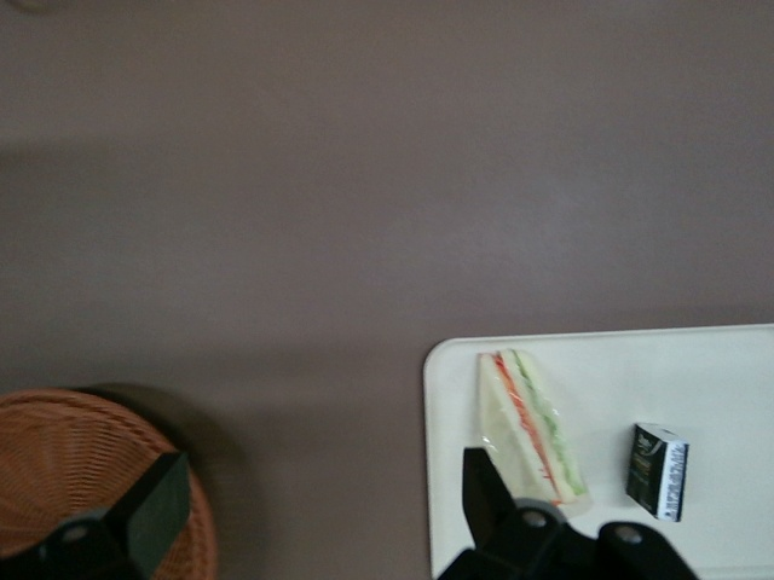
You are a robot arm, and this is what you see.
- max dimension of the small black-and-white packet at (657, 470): 3 inches
